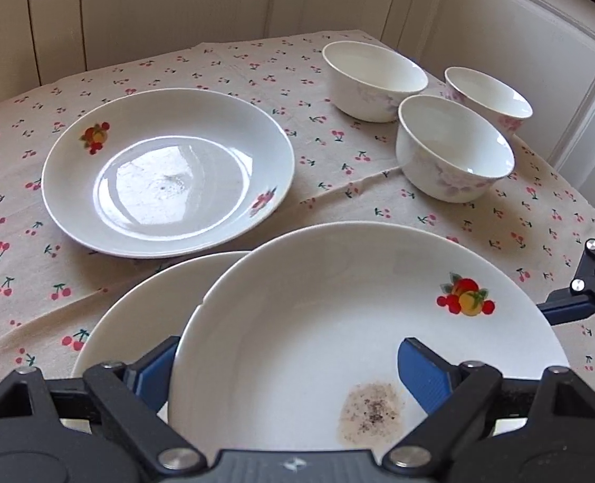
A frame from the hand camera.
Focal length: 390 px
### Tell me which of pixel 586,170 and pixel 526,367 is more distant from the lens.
pixel 586,170

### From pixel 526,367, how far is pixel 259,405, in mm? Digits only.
124

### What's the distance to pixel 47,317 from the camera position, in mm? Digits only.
191

